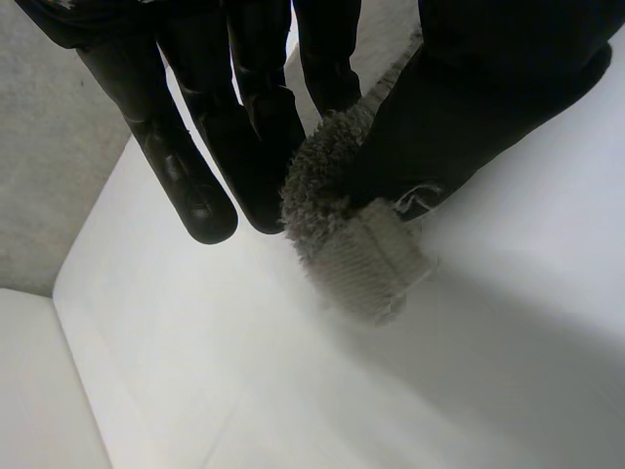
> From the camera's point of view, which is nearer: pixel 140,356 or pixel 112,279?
pixel 140,356
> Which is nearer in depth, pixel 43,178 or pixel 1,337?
pixel 1,337
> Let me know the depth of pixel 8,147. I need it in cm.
roughly 57.7 centimetres
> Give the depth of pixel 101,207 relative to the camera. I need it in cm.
roughly 64.6 centimetres
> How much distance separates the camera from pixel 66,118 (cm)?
roughly 61.3 centimetres
